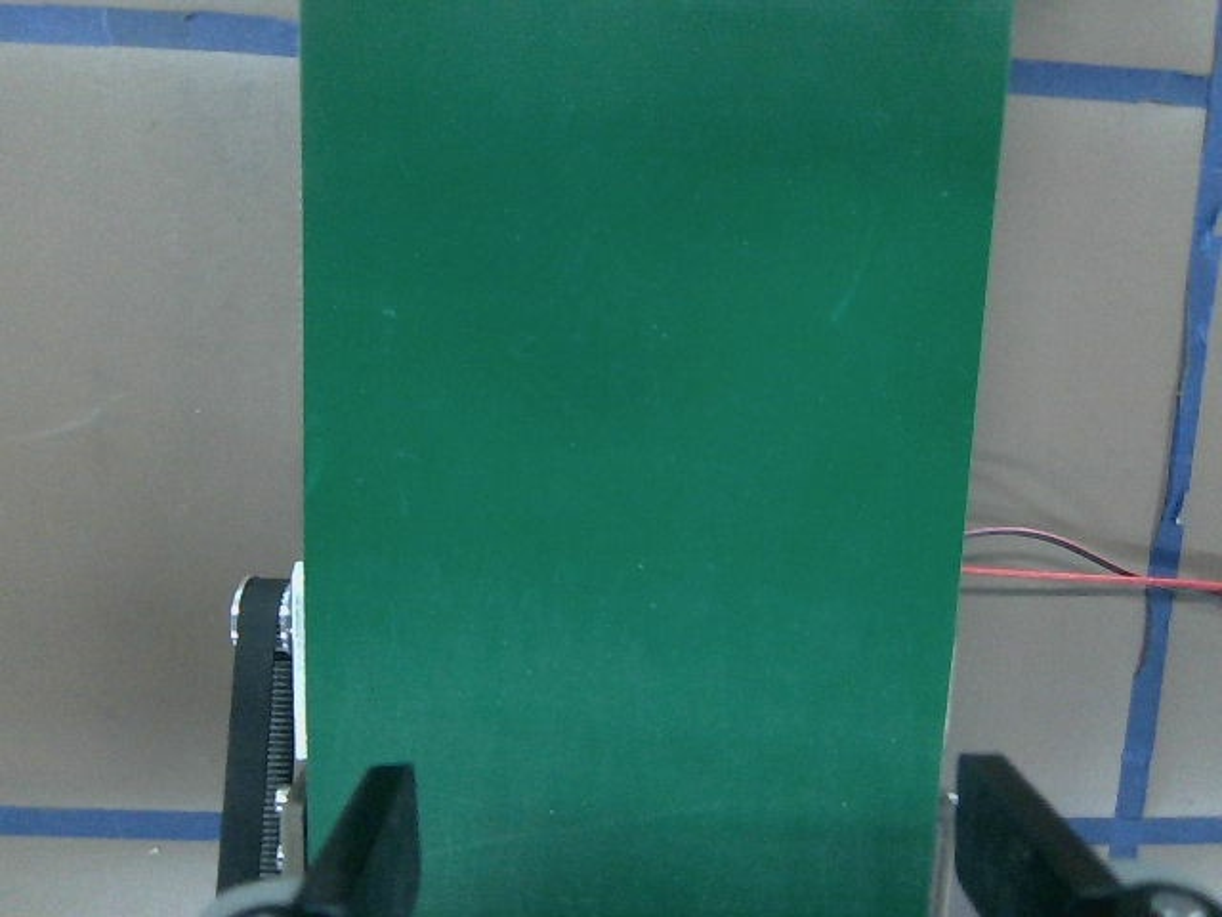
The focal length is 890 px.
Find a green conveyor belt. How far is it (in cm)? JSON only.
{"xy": [646, 256], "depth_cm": 19.1}
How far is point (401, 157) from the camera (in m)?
0.185
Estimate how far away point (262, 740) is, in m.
0.222
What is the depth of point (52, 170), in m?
0.251
